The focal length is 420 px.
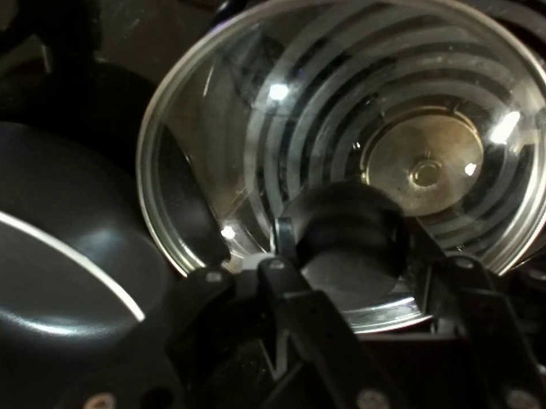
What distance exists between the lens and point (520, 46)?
7.03 inches

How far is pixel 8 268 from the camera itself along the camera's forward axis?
0.929 ft

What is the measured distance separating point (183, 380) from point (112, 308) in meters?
0.234

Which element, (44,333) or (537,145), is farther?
(44,333)

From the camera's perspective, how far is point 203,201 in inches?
9.77

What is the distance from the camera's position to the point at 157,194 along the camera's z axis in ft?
0.746

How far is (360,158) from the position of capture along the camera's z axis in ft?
0.719

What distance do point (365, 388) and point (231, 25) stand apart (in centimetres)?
15.5

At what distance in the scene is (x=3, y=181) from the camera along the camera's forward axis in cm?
17.6

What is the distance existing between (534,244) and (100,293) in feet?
0.930

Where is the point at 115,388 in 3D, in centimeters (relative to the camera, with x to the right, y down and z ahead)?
(-3.0, 3.5, 7.9)

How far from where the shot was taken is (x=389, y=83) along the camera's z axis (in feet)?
0.647

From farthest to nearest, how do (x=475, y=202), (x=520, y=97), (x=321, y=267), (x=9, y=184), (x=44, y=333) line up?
(x=44, y=333) > (x=475, y=202) > (x=520, y=97) > (x=9, y=184) > (x=321, y=267)

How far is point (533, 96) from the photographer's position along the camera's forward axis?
0.640ft

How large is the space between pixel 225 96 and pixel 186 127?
0.094ft

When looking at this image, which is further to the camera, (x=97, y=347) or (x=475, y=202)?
(x=97, y=347)

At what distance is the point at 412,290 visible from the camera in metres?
0.155

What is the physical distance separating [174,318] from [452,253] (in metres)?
0.197

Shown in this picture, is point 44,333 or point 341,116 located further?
point 44,333

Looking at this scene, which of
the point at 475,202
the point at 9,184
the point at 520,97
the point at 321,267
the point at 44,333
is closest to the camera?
the point at 321,267

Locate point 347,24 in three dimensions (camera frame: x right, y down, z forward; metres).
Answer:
(0.033, -0.080, 0.184)

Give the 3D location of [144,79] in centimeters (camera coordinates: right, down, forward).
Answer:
(-6.5, -6.3, 21.1)

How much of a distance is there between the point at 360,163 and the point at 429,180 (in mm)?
38
